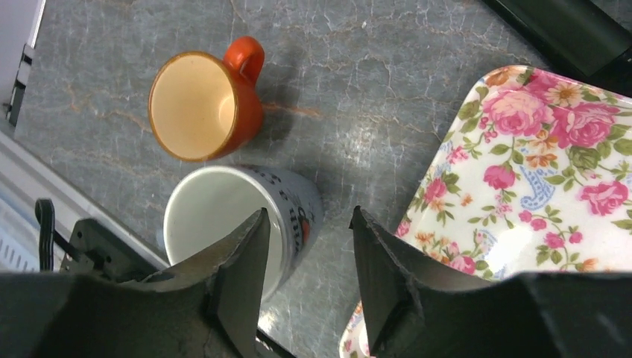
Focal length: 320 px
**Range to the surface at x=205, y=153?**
0.197 meters

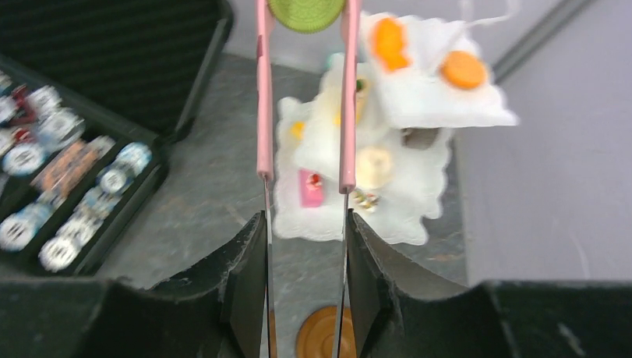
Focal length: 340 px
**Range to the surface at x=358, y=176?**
0.406 meters

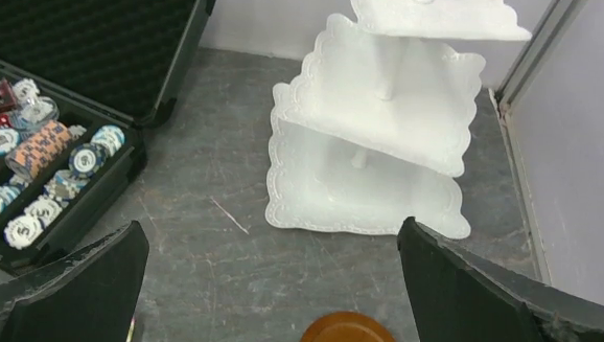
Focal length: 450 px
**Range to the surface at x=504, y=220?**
0.593 meters

